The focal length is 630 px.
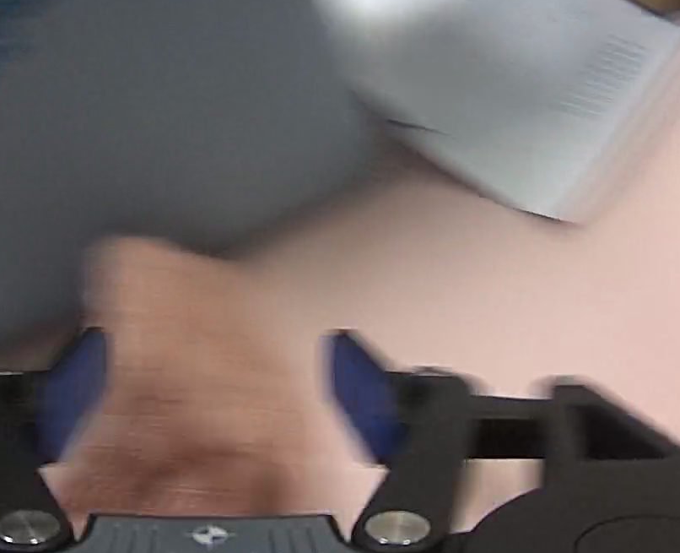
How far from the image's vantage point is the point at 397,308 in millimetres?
242

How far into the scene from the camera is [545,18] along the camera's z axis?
1.130 feet

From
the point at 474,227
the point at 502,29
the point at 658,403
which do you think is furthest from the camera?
the point at 502,29

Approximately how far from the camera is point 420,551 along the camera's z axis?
6.2cm

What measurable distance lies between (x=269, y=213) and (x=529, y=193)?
11.4 cm

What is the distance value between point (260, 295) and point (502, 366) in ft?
0.344

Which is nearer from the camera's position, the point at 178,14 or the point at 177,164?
the point at 178,14

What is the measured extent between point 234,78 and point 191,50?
21 millimetres

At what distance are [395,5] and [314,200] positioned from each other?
7.44 inches

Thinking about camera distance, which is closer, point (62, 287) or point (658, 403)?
point (658, 403)

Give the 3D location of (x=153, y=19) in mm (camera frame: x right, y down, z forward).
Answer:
(-63, -88, 198)

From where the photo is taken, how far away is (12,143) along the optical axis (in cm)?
20.7

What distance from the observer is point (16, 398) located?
9.3cm

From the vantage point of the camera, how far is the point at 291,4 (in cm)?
21.6

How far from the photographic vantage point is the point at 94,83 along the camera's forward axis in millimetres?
205

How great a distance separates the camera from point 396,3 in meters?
0.394

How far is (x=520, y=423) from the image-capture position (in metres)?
0.095

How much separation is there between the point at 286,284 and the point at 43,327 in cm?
11.8

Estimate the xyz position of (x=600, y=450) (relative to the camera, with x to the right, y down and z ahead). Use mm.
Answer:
(41, 27, 89)

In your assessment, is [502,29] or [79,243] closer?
[79,243]

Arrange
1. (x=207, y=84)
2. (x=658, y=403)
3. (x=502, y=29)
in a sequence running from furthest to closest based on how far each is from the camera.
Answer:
(x=502, y=29)
(x=207, y=84)
(x=658, y=403)

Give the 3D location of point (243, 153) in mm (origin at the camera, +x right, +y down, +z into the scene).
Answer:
(-39, -50, 251)

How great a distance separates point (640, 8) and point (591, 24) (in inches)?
1.46
